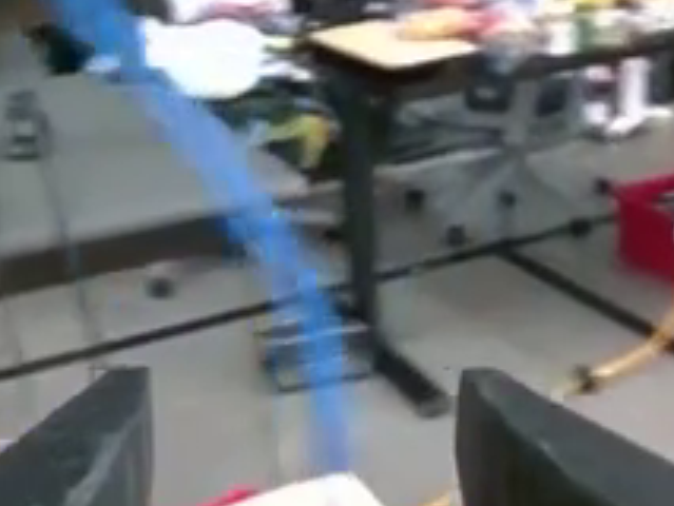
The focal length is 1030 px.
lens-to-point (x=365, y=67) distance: 2.16 meters.
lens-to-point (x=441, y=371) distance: 2.55 meters.
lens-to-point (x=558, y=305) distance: 2.83 meters.
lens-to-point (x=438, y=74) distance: 2.10 meters.
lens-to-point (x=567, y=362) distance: 2.55 meters.
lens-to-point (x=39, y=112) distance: 1.11 meters.
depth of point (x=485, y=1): 2.26 meters.
